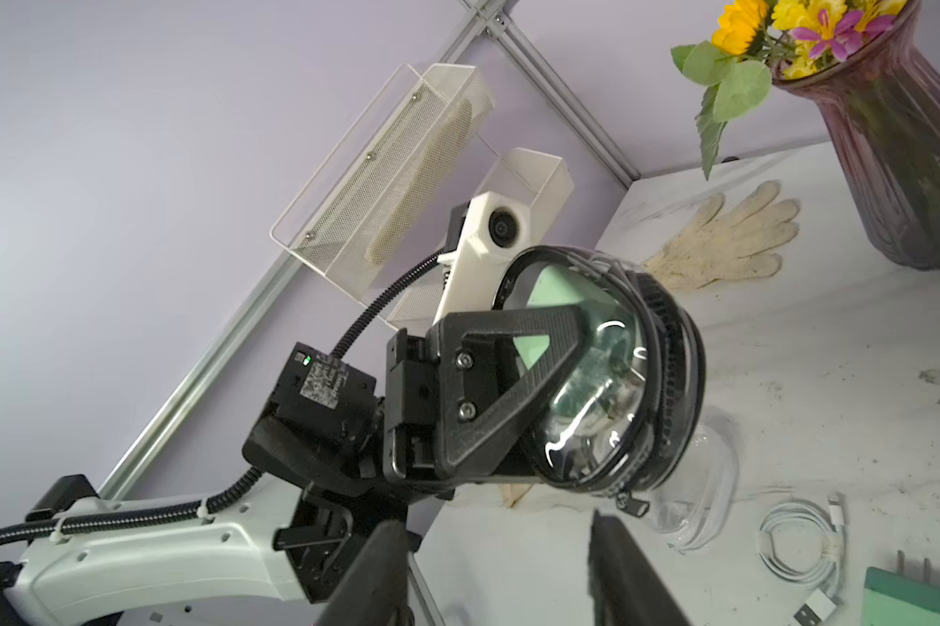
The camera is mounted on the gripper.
Question: What planar nudge makes the fingers point straight at the mint green plug adapter at (910, 613)?
Answer: right: 0.241 m / down: 0.198 m

Question: From this vantage point, how far off is the mint green plug adapter at (910, 613)?
Answer: 0.273 m

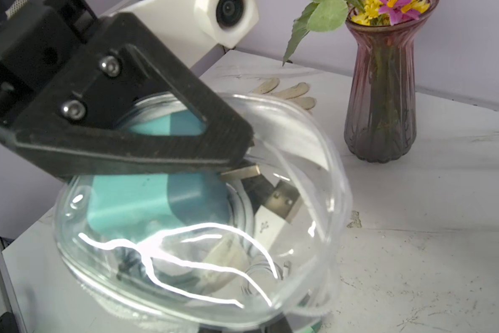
Question: From this vantage point, how far off is the vase at (382, 120)?
Answer: 0.402 m

